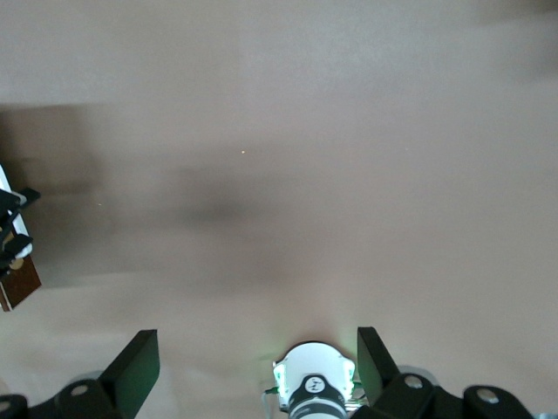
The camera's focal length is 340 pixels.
Q: Which one's further back, pixel x=276, y=76 or pixel x=534, y=305?
A: pixel x=534, y=305
Q: Say whether the wooden box at x=19, y=284 is located less than 80 centimeters from the camera that shot this.
A: Yes.
Q: Let me know the depth of pixel x=461, y=164. (in cm) Leave out the unit.
A: 63.2
